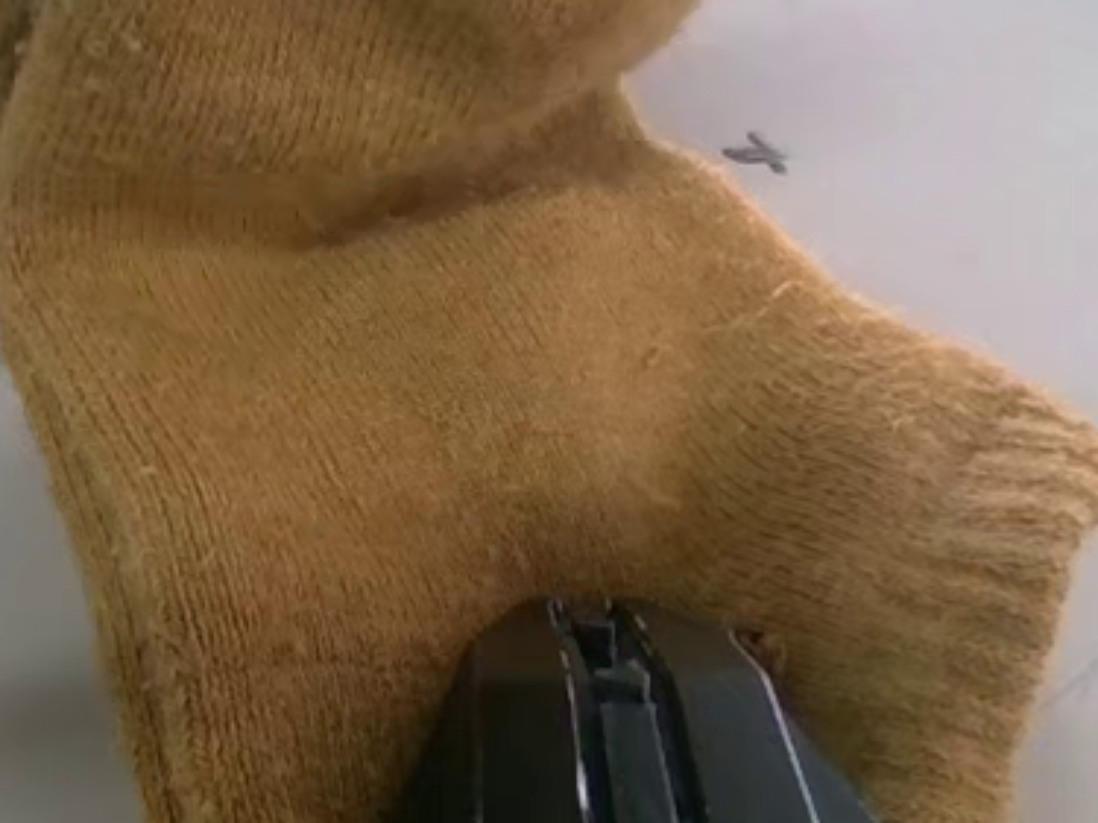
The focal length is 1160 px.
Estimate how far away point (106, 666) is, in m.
0.081
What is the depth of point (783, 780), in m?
0.068
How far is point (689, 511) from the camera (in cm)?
9.9
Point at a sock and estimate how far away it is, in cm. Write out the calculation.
Position in the image: (387, 347)
Edges: (59, 506), (911, 329)
Apparent span = √((911 - 59)² + (506 - 329)²) = 870 px
Real span ≈ 7.4 cm
Distance = focal length · real span / apparent span = 1160 · 7.4 / 870 = 9.9 cm
